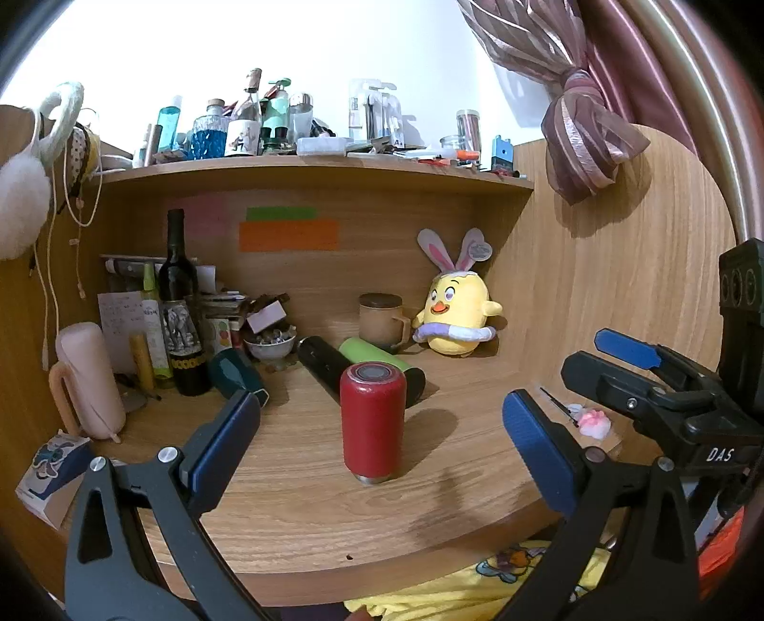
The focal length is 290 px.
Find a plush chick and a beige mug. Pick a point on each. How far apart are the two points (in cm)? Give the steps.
Plush chick: at (457, 300), depth ≈ 56.9 cm
Beige mug: at (383, 326), depth ≈ 58.1 cm
Difference in the image plane ≈ 15.6 cm
Depth difference = 58.1 - 56.9 = 1.2 cm
Total distance = √(difference in the image plane² + depth difference²) = √(15.6² + 1.2²) = 15.6 cm
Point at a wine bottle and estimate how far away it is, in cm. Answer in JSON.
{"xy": [179, 285], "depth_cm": 36.1}
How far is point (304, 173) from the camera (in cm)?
40.2
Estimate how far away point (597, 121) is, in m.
0.226
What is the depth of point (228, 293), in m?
0.504
